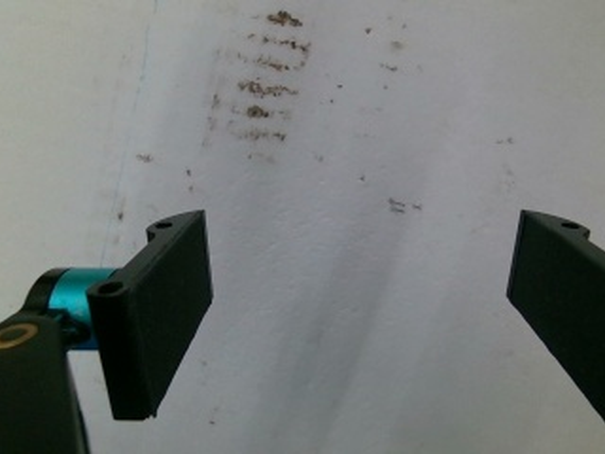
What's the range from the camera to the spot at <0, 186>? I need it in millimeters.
~218 mm
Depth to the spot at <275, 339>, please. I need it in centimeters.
~20.7 cm
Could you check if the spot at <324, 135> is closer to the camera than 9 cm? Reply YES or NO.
NO
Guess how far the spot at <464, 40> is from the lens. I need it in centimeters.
~18.3 cm
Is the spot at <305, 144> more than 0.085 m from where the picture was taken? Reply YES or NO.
YES
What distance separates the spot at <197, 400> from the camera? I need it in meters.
~0.215 m
